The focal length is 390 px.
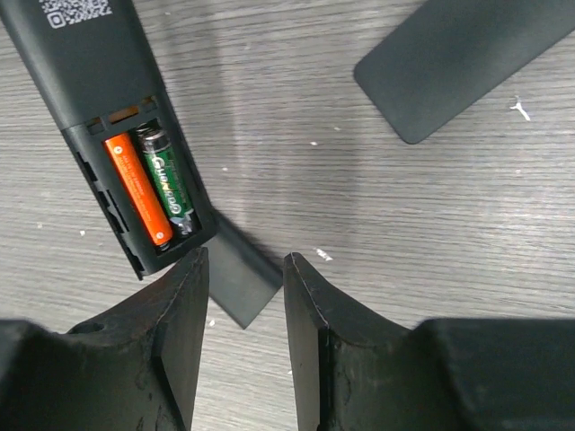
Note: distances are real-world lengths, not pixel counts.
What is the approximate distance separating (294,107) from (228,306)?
10.3cm

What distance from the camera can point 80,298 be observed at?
0.237 metres

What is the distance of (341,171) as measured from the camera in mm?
172

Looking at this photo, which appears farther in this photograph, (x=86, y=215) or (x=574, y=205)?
(x=86, y=215)

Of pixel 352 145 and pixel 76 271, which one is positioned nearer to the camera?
pixel 352 145

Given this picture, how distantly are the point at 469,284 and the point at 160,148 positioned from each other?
0.136 m

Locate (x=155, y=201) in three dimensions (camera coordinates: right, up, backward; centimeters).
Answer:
(-4.8, 0.5, -13.8)

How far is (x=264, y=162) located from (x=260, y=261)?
48mm

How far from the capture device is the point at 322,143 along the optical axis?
17.1 cm

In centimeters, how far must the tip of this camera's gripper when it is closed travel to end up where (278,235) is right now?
4.2

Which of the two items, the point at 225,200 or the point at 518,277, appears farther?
the point at 225,200

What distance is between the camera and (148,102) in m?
0.131

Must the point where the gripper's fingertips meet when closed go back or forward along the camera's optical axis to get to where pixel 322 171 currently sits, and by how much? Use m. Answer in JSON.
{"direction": "forward", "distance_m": 0.026}

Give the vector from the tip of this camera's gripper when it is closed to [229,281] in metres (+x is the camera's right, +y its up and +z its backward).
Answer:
(-0.013, -0.016, -0.044)

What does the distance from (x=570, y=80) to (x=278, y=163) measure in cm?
11.1

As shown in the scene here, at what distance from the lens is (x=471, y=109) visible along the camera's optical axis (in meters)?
0.153

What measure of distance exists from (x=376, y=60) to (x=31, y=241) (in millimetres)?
231

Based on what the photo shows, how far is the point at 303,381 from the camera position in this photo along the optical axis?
90mm

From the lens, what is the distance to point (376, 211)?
173mm

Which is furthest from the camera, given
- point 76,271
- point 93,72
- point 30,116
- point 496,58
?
point 76,271

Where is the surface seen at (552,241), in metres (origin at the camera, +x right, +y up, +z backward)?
(0.101, -0.010, -0.157)

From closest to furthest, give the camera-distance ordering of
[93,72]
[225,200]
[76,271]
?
[93,72] → [225,200] → [76,271]

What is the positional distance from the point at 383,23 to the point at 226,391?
0.202 m

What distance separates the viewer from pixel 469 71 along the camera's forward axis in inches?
5.47

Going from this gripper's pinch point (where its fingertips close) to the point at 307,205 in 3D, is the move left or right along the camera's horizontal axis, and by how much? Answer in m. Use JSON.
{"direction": "right", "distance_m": 0.025}

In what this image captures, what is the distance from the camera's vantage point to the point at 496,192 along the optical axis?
0.519 ft

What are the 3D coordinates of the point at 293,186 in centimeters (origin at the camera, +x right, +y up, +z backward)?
(0.2, 1.3, -18.0)
